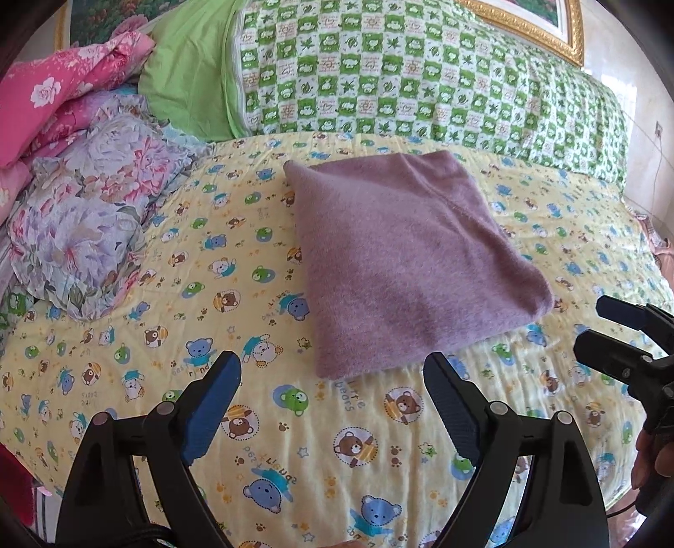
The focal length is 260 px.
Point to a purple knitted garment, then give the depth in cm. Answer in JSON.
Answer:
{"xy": [405, 256], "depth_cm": 22.0}

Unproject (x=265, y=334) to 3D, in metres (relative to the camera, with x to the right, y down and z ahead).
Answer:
(-0.064, 0.048, 0.235)

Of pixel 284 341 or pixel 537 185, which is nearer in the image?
pixel 284 341

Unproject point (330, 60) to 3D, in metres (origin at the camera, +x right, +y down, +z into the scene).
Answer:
(-0.007, -0.425, 0.358)

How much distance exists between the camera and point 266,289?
10.75 inches

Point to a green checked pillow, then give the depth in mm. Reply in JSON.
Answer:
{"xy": [421, 80], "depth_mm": 378}

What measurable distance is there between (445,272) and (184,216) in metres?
0.386

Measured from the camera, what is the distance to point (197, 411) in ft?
0.227

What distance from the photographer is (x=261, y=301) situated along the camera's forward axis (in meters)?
0.262

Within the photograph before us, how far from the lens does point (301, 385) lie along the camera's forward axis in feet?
0.658

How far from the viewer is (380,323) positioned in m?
0.198

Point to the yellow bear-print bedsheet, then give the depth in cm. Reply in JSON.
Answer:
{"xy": [261, 425], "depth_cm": 17.3}

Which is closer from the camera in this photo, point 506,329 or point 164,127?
point 506,329

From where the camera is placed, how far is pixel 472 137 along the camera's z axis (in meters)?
0.461

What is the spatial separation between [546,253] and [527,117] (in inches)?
15.01

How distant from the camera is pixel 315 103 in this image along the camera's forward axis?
434 mm

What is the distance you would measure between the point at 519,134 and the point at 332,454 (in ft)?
2.320

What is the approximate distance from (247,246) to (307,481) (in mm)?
272

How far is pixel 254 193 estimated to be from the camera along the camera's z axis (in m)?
0.378

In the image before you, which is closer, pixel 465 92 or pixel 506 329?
pixel 506 329
